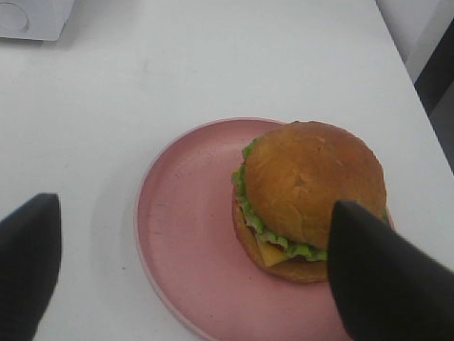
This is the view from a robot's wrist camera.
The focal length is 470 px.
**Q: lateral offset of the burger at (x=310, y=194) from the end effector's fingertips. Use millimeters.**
right by 65 millimeters

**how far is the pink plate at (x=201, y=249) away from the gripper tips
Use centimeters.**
24.8 centimeters

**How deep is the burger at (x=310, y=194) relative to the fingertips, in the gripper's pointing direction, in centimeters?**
15.6 centimeters

